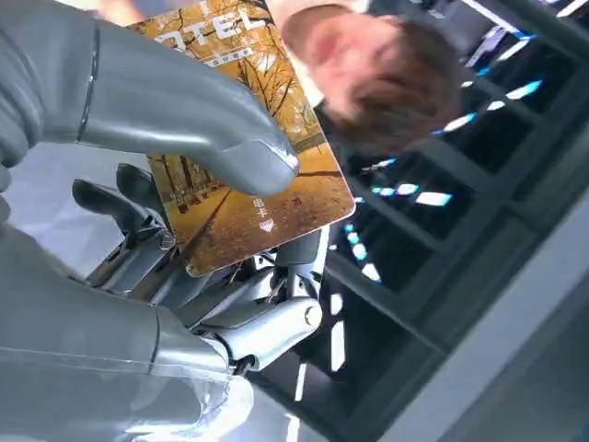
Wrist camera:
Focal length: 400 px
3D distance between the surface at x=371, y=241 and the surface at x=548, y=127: 1.67 m
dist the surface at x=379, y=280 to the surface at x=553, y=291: 1.30 m
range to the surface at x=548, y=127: 3.21 m
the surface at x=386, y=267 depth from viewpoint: 3.54 m
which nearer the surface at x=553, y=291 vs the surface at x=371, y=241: The surface at x=553, y=291
